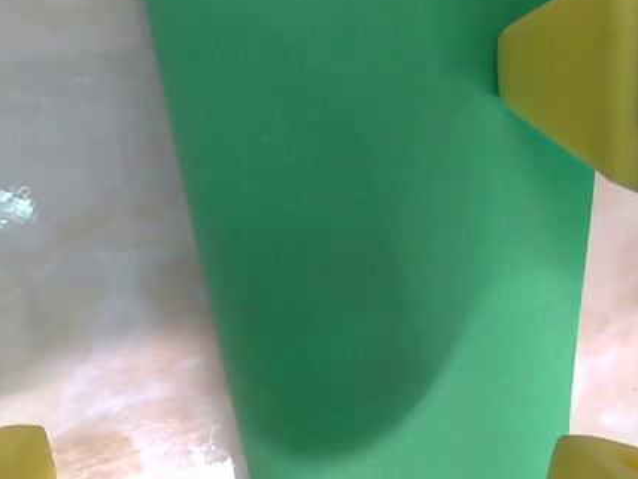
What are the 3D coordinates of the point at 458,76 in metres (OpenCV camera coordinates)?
(0.025, -0.029, 0.107)

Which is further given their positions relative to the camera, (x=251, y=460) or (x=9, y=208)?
(x=251, y=460)

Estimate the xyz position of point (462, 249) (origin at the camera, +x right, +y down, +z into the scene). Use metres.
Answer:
(0.028, 0.002, 0.115)

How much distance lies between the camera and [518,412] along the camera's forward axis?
13.1 cm

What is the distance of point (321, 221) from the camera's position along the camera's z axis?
10.6cm

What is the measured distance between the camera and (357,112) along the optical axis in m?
0.10

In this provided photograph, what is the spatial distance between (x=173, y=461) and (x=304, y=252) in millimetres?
51

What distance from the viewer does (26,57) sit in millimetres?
96

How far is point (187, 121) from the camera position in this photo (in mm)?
101

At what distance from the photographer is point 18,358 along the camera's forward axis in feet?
0.34

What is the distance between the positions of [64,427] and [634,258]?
0.14 m

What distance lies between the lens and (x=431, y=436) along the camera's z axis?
0.408ft

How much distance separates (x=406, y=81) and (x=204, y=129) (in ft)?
0.12

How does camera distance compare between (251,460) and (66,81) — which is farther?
(251,460)

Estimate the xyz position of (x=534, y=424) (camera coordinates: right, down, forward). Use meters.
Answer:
(0.049, 0.042, 0.134)

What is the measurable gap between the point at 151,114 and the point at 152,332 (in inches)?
1.60

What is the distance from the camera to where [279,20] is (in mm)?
97

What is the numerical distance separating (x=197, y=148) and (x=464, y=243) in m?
0.05

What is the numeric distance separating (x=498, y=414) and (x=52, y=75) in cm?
11.1

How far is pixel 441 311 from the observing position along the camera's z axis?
0.382 feet

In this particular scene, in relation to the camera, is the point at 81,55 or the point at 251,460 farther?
the point at 251,460
